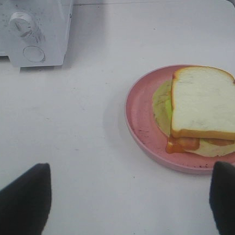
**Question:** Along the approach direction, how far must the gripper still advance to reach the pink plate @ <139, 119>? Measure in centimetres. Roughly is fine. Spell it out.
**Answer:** thirty-one centimetres

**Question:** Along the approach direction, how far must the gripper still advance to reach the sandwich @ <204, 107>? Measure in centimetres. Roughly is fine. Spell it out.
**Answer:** twenty-seven centimetres

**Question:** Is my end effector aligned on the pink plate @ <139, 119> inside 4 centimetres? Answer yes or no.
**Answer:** no

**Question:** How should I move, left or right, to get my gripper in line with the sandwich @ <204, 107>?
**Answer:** right

